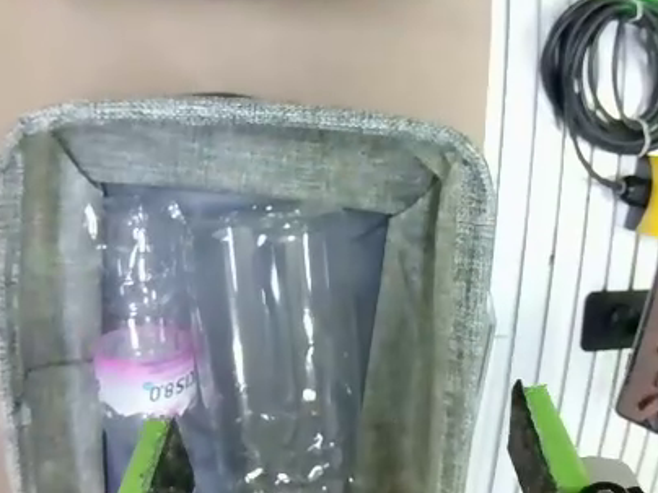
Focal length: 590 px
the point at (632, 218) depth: 19.7 in
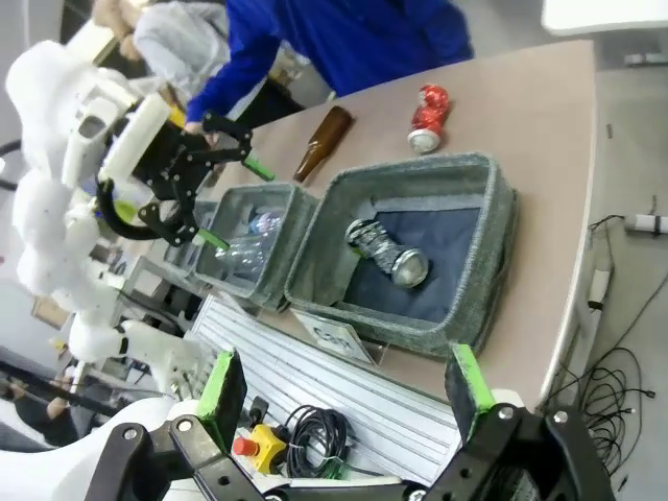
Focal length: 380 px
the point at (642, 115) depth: 42.5 in
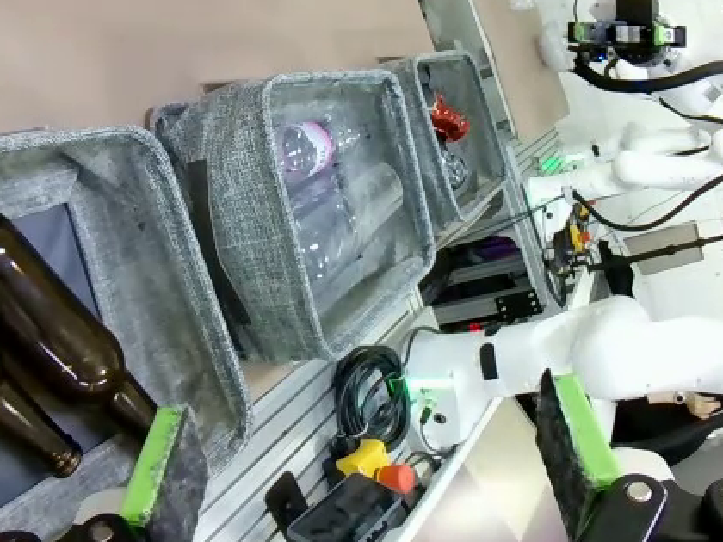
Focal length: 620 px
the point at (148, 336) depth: 16.5 in
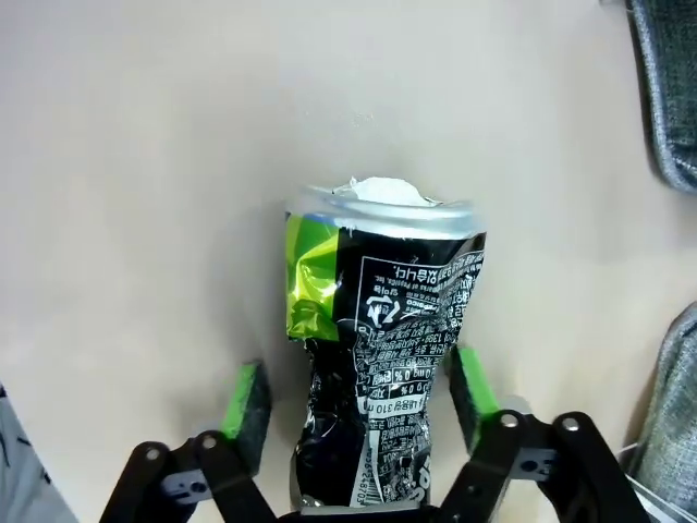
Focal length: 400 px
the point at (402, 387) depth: 4.2 in
